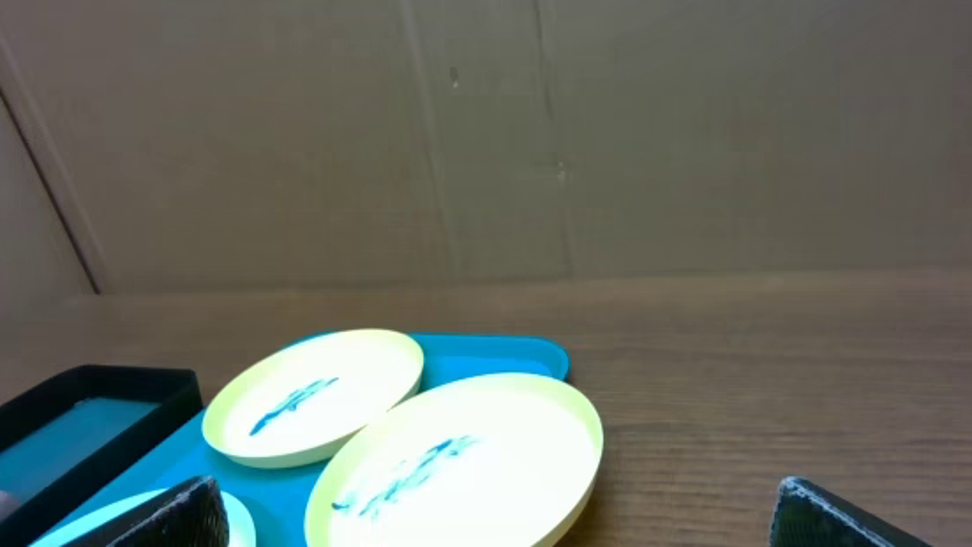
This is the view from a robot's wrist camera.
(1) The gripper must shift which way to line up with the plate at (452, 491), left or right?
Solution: left
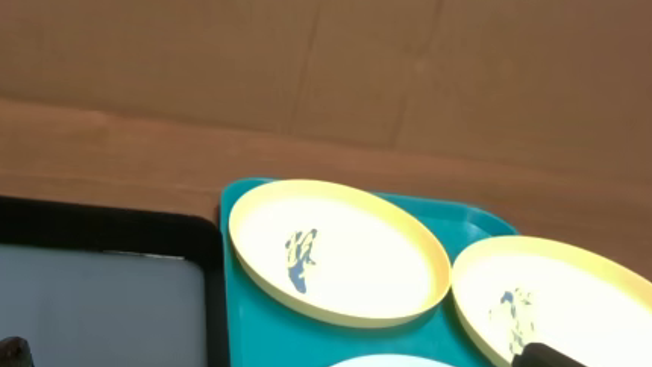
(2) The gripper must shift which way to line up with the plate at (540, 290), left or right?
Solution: right
